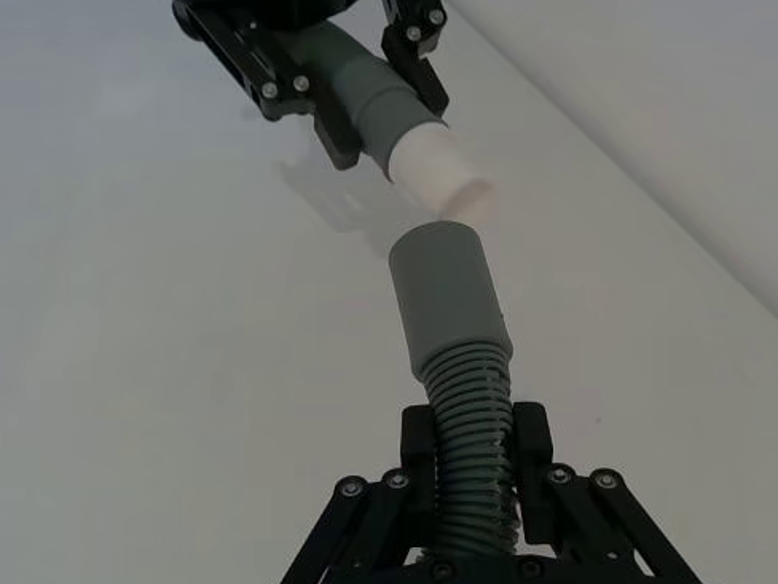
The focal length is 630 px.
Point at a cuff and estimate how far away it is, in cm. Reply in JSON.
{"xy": [445, 297], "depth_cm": 16.8}
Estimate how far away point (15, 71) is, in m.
0.374
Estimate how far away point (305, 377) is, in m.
0.273
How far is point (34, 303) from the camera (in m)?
0.278
